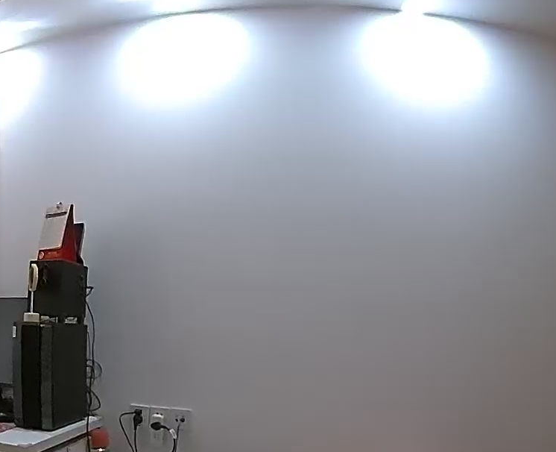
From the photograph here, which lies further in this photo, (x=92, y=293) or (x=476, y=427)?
(x=92, y=293)

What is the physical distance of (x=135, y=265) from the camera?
5.694 feet

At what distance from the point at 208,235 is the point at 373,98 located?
889 millimetres

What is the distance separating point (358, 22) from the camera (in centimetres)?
198.5

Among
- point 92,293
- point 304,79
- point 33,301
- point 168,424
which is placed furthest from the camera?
point 304,79

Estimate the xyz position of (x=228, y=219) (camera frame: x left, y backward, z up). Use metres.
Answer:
(0.188, -1.757, 0.026)

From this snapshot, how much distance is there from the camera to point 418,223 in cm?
171.5

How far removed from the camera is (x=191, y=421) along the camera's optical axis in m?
1.57

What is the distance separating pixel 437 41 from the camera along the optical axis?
1940 millimetres

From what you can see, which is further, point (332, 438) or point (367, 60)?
point (367, 60)

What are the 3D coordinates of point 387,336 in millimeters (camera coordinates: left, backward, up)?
(-404, -1610, -391)

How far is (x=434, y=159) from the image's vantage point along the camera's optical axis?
5.847ft

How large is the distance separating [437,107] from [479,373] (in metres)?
1.10

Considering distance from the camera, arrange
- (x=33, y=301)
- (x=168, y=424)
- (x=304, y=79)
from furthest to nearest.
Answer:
(x=304, y=79)
(x=168, y=424)
(x=33, y=301)

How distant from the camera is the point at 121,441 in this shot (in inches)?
61.06

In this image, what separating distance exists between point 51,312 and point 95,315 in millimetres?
280

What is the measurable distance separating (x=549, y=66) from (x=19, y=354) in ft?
8.47

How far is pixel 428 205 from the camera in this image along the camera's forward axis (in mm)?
1732

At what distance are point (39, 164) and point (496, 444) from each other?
2.28m

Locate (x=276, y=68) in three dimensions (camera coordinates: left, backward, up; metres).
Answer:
(0.006, -1.931, 0.692)

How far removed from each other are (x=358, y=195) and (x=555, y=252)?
0.86 meters

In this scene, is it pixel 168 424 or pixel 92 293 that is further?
pixel 92 293

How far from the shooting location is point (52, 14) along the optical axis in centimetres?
194.5
